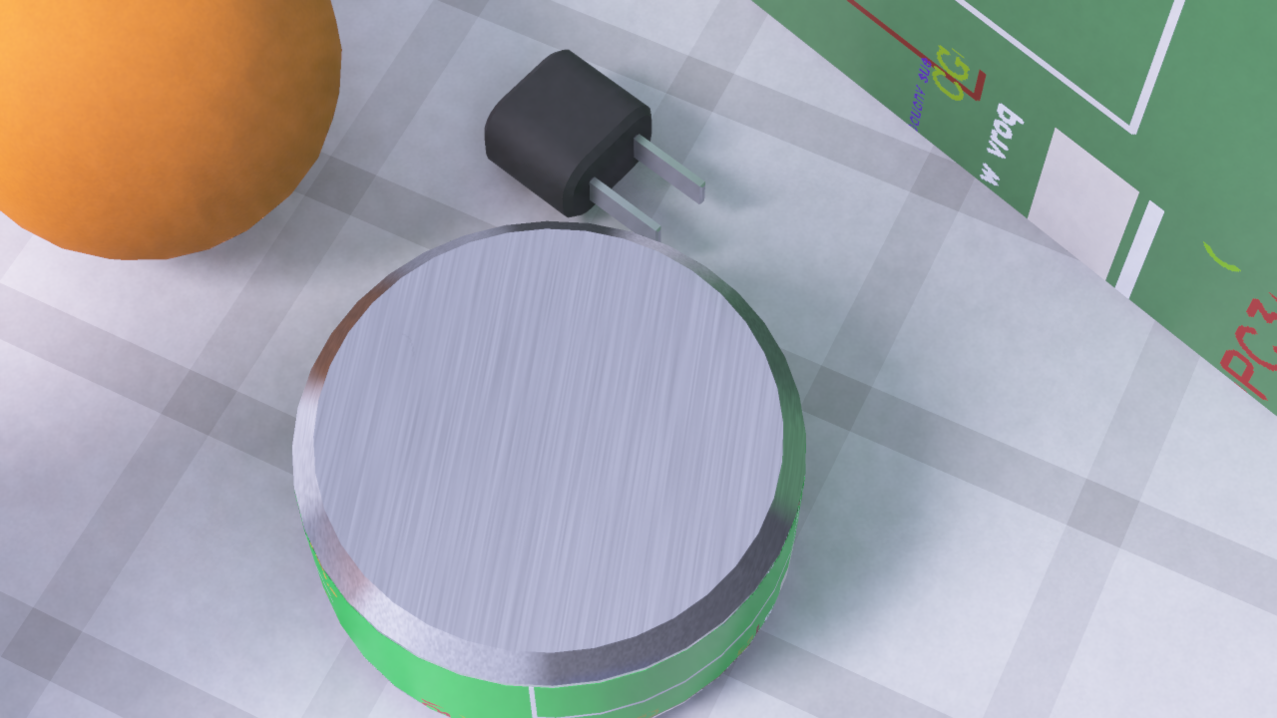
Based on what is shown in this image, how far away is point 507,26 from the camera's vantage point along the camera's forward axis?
440 mm

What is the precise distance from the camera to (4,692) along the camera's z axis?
37.5 cm

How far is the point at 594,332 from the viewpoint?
0.368 meters

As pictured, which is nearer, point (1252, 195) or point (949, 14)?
point (1252, 195)

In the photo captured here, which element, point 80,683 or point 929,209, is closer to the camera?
point 80,683

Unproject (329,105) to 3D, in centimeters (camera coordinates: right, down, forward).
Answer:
(-5.5, -4.5, 39.3)

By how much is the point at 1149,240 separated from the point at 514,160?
0.117m

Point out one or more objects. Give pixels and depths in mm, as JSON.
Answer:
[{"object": "charger", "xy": [580, 142], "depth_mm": 406}]

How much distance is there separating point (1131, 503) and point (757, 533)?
3.16 inches

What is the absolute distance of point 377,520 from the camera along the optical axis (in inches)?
13.85

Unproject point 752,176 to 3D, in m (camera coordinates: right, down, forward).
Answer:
(0.022, -0.035, 0.424)

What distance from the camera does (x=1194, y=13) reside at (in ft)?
1.118

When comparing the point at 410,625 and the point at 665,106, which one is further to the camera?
the point at 665,106

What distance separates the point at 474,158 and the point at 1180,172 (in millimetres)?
135

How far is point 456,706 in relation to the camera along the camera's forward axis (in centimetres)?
36.1

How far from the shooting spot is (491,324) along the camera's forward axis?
0.368 meters

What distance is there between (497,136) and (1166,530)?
14.2 cm

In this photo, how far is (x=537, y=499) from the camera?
0.354 metres
